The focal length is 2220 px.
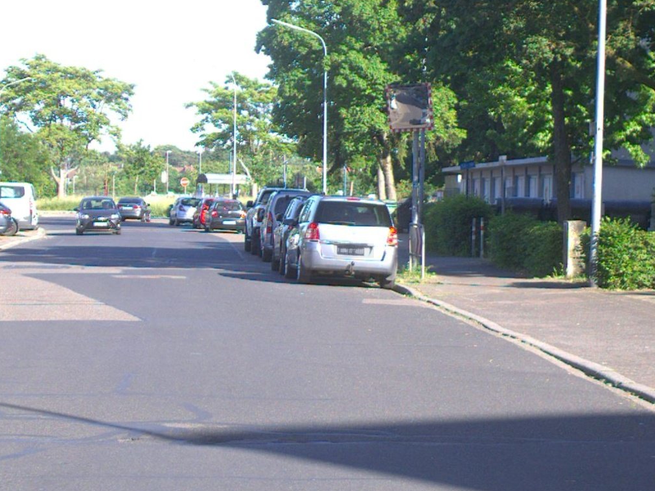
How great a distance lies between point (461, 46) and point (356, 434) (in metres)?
32.8

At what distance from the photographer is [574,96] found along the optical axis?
47.1 meters

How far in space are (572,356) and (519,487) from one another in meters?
11.1

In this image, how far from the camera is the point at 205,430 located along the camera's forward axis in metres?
15.0

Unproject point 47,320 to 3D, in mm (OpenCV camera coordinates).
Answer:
(-3295, 876, 26093)

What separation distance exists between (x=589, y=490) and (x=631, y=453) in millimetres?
2142

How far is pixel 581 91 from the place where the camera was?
159 feet

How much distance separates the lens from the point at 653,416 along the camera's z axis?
16971 mm

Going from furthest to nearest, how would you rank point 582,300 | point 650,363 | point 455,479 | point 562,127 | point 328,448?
point 562,127 > point 582,300 > point 650,363 > point 328,448 > point 455,479

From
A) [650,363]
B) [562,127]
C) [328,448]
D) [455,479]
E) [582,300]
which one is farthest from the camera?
[562,127]

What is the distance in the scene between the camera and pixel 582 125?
48553 millimetres

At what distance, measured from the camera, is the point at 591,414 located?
16766mm

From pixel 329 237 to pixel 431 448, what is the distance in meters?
24.8

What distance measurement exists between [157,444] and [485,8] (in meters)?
25.8

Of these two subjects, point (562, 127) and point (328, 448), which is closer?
point (328, 448)

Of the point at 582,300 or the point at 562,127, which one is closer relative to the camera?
the point at 582,300

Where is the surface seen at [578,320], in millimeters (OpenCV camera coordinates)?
(3277, 981, 29141)

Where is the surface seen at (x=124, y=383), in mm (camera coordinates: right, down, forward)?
(-1642, 1110, 17940)

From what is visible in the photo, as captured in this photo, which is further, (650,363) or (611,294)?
(611,294)

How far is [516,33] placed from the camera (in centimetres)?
4616

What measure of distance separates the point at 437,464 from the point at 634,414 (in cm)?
418

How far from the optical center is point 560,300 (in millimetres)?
33953

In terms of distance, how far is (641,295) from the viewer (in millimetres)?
34774
